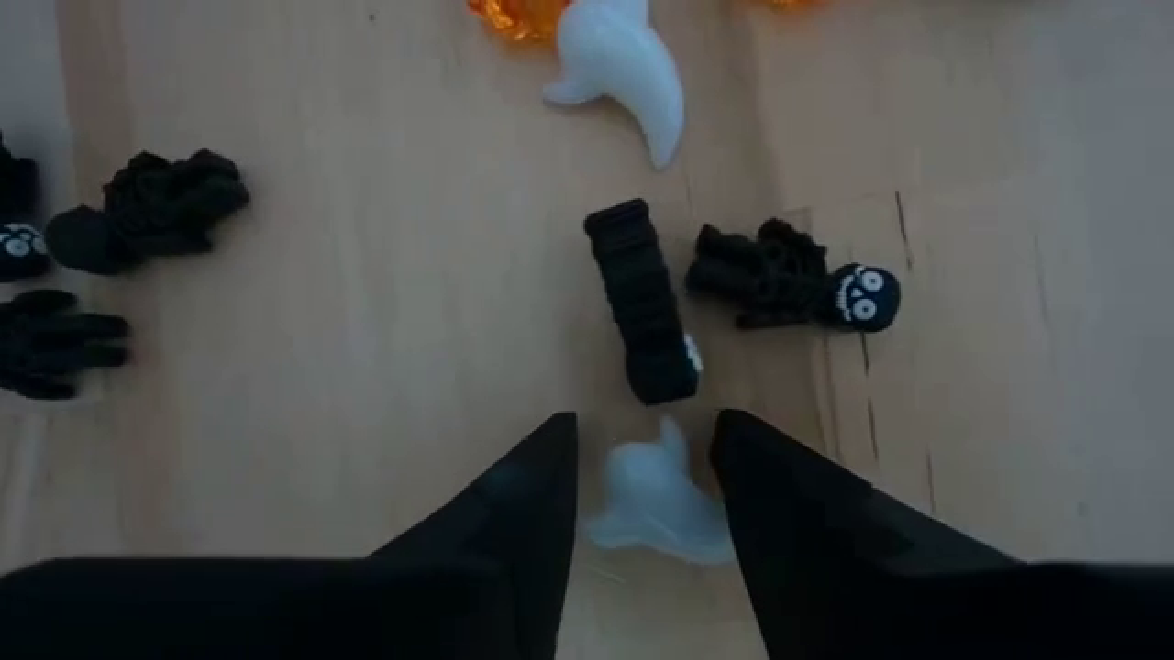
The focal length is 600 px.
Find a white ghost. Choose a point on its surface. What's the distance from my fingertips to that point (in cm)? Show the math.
Where the fingertips would meet: at (648, 434), depth ≈ 10.9 cm
White ghost: at (663, 516), depth ≈ 10.6 cm
Ahead = object depth - fingertip depth = 10.6 - 10.9 = -0.3 cm
Right of the fingertips ≈ 0.2 cm
Down from the fingertips ≈ 1.4 cm
Distance = sqrt(ahead^2 + right^2 + down^2) = sqrt((-0.3)^2 + 0.2^2 + 1.4^2) = 1.4 cm
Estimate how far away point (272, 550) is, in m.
0.115
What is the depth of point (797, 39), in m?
0.110
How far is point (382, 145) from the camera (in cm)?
11.5
